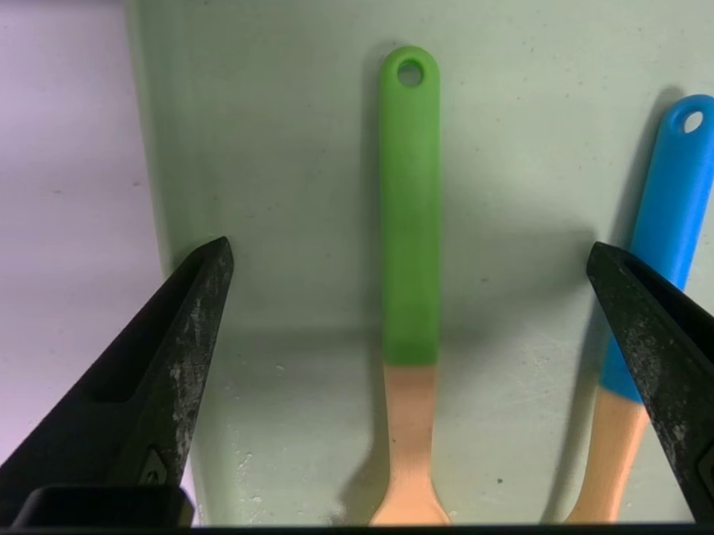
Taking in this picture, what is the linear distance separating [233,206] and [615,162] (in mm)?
100

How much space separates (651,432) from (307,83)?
0.458 feet

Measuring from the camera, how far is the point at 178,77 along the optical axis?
0.395ft

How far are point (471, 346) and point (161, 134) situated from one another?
0.101 meters

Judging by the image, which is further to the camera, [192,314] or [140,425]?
[192,314]

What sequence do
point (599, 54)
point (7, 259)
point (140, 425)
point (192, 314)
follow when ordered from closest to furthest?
1. point (140, 425)
2. point (192, 314)
3. point (599, 54)
4. point (7, 259)

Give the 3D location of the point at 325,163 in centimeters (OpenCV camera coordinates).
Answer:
(-0.8, -2.7, 12.4)

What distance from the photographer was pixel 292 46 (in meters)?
0.118

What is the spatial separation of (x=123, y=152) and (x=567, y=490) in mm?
161

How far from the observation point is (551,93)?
0.388ft

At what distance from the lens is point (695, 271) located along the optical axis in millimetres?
127

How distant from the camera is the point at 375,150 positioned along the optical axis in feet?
0.404

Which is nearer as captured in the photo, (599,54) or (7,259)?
(599,54)

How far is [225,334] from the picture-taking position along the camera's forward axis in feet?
0.446

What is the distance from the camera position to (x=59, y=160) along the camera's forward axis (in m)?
0.129

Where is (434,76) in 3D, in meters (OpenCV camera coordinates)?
(0.018, -0.045, 0.112)

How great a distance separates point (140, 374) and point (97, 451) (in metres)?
0.016

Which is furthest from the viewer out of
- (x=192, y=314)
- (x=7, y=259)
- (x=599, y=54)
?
(x=7, y=259)

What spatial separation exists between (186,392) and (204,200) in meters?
0.055

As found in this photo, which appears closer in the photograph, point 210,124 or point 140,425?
point 140,425

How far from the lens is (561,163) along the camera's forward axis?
0.400 ft

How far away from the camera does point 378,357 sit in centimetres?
13.6

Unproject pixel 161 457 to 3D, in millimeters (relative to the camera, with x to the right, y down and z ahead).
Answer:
(-32, 31, 79)
